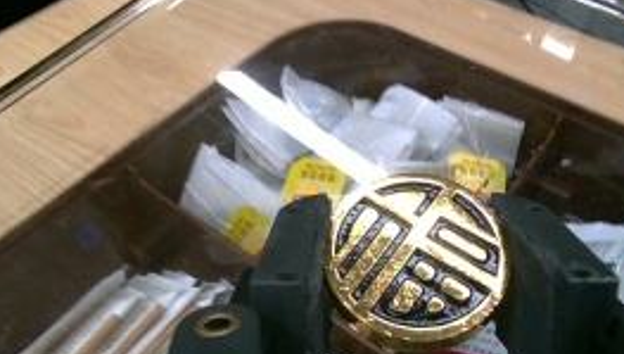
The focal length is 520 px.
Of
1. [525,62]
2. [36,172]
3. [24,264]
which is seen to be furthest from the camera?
[525,62]

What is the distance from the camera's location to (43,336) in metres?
0.176

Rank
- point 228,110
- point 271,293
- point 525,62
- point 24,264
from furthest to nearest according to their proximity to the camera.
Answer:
1. point 525,62
2. point 228,110
3. point 24,264
4. point 271,293

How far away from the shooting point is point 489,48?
328 mm

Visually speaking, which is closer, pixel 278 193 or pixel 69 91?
pixel 278 193

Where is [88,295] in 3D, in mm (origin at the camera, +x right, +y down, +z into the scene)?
(-76, 41, 185)

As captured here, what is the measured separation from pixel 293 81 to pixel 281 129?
0.105ft

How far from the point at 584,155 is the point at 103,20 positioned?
32.5 cm

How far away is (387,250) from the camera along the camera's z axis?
88 mm

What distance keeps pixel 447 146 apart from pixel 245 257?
9.7 centimetres

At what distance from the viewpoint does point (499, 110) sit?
0.727 feet

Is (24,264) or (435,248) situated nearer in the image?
(435,248)

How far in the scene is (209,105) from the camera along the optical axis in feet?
0.741

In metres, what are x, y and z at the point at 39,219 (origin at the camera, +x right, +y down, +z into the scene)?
(-0.093, 0.015, 0.187)

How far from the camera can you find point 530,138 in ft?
0.706

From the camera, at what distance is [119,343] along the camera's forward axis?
18.2 cm

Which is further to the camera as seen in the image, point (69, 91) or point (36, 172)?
point (69, 91)

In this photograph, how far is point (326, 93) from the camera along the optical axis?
0.818ft

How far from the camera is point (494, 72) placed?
0.219 m

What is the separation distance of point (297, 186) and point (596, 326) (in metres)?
0.150

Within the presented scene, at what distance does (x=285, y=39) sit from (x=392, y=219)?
0.561 feet

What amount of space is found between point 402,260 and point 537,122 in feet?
0.503

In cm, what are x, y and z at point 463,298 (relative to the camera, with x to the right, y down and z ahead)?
(2.4, 1.9, 8.0)
